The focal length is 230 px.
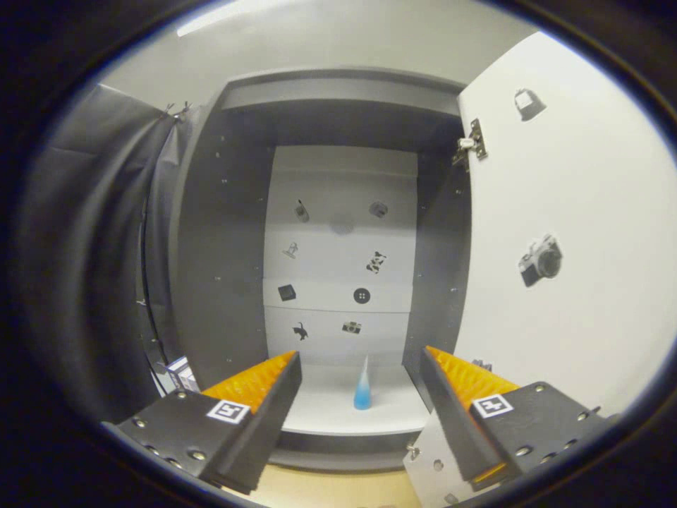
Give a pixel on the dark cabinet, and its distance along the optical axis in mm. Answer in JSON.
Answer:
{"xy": [222, 232], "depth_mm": 320}

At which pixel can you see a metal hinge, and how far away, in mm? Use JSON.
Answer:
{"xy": [472, 143], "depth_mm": 237}

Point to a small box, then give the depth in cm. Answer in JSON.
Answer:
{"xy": [185, 375], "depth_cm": 43.0}

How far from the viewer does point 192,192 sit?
0.232 m

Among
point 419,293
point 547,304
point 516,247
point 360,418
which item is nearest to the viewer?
point 547,304

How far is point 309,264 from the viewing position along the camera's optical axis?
0.508 meters

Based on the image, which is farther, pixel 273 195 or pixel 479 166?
pixel 273 195

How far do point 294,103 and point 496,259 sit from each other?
1.224 feet

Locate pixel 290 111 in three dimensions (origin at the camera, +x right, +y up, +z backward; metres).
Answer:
(-0.088, 0.274, -0.313)

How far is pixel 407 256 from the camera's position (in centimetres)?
50.0

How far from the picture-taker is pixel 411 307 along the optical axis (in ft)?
1.596

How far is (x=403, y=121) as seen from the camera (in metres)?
0.334

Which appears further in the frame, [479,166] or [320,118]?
[320,118]

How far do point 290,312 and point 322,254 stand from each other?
0.555ft

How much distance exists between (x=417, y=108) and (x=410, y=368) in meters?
0.569

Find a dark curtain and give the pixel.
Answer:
(95,254)

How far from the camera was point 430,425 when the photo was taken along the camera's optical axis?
0.229 metres

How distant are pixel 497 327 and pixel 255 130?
1.728 ft

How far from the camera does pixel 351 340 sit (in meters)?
0.501

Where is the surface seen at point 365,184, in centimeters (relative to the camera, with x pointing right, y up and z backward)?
(5.9, 18.1, -50.1)

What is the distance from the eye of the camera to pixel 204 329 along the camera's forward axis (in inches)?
10.23
